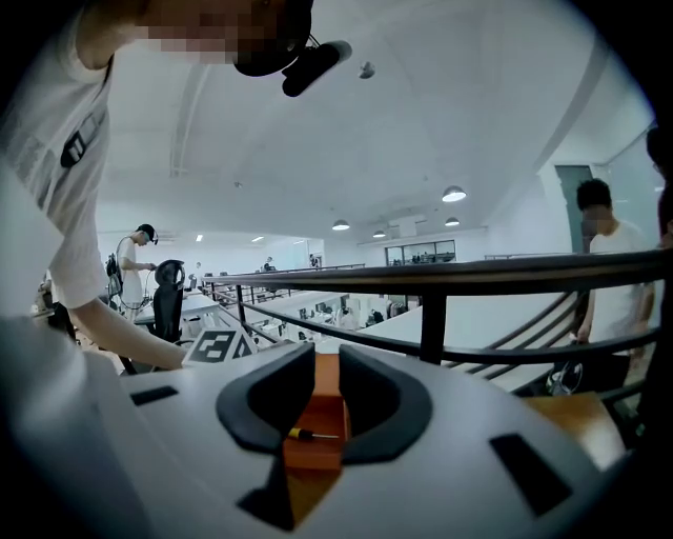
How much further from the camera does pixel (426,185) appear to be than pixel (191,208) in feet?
Close to 2.1 ft.

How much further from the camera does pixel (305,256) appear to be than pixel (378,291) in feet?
Close to 18.7 ft.

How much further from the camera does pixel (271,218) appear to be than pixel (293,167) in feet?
Close to 4.1 ft.

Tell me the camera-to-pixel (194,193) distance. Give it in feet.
The depth is 9.7 ft.

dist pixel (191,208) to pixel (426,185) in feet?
roughly 21.3 ft

